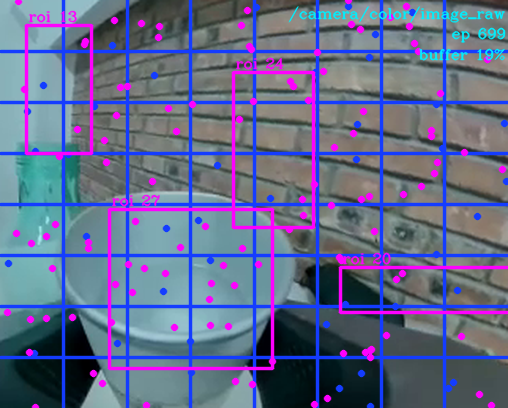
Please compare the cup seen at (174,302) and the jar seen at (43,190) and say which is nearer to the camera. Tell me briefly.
The cup is nearer the lens.
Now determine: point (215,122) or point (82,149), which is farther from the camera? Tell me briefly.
That's point (82,149).
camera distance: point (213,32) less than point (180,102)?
yes
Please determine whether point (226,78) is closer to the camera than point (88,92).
yes
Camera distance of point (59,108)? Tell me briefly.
Roughly 915 mm.
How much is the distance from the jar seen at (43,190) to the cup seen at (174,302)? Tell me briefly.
Estimated: 164 mm.
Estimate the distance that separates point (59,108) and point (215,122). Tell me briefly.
approx 1042 mm
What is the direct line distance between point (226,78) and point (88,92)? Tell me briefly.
Approximately 789 mm.
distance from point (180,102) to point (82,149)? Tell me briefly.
About 727 mm.
